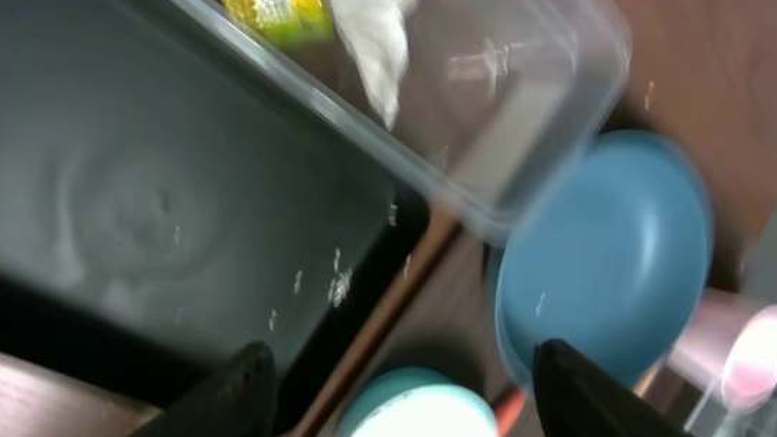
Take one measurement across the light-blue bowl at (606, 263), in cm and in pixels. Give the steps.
Physical size ≈ 20.6 cm
Edge pixels: (523, 382), (689, 162)
Size in pixels = √((689 - 523)² + (382 - 162)²) = 276 px
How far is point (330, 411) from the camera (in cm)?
33.3
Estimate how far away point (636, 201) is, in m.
0.39
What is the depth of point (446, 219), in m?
0.34
